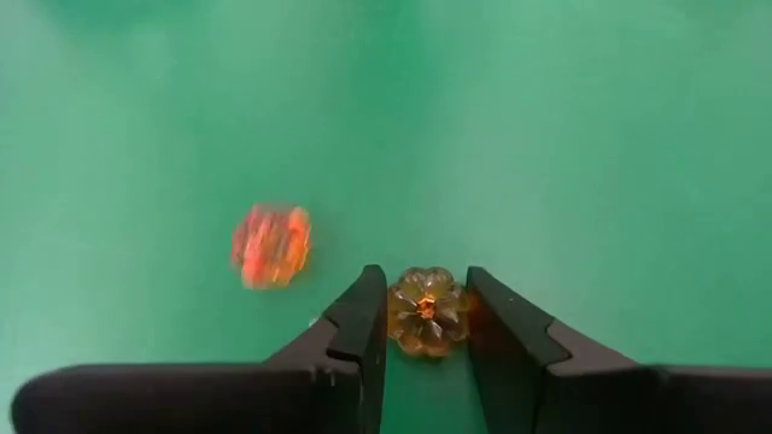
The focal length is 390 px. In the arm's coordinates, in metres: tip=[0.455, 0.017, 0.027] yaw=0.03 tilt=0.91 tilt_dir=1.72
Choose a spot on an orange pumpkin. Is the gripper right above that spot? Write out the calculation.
Orange pumpkin: at (425, 310)
Spot straight below the gripper: (430, 287)
Error right in the image ≈ -0.001 m
Error up in the image ≈ -0.006 m
Image right, in the arm's axes = (cos(yaw), sin(yaw)) = (cos(0.03), sin(0.03)) = (1.000, 0.030)
Image up, in the arm's axes = (-sin(yaw), cos(yaw)) = (-0.030, 1.000)
Move = error right × image right + error up × image up = -0.001 × (1.000, 0.030) + (-0.006) × (-0.030, 1.000) = (-0.001, -0.006) m
New position = tip + move = (0.455, 0.017) + (-0.001, -0.006) = (0.454, 0.011) m
Length of the move = √((-0.001)² + (-0.006)²) = 0.006 m
Lined up (within 0.02 m)? 0.006 < 0.02, so yes
